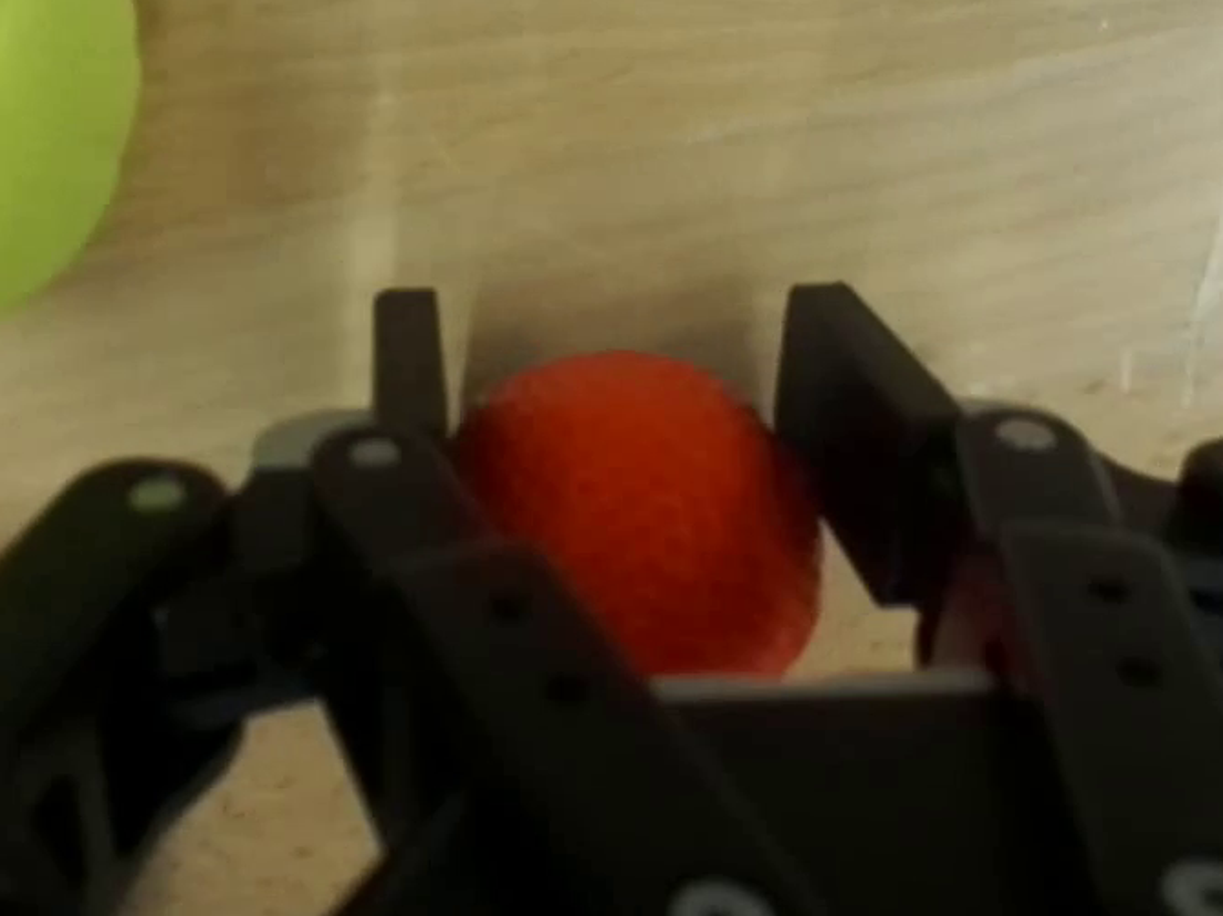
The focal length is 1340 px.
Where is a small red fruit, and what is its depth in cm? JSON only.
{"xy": [628, 469], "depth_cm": 13.7}
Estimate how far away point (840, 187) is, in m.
0.167
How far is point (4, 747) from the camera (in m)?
0.086
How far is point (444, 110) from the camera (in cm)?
17.1
